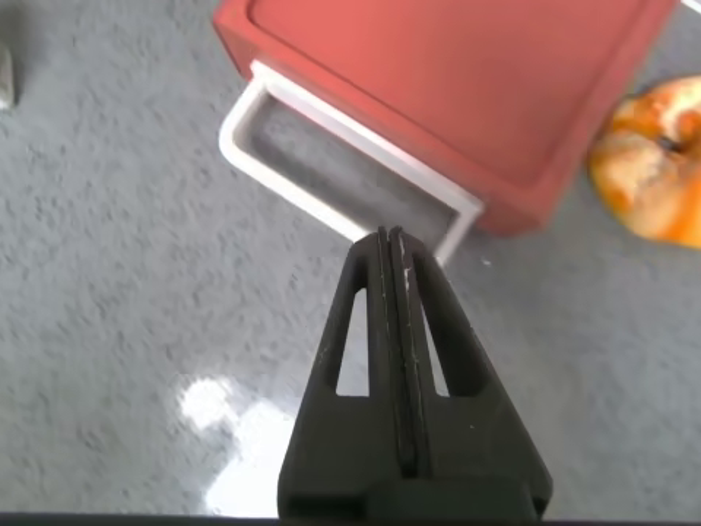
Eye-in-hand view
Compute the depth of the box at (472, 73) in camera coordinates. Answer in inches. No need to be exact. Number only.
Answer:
9
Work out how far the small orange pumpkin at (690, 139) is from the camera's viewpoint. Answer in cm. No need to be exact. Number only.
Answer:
29
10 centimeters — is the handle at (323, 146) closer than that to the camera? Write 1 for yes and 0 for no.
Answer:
0
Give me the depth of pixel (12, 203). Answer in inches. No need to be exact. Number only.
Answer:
12
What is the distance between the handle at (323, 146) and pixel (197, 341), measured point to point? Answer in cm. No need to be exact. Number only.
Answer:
15
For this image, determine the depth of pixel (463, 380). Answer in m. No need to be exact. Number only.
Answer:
0.09
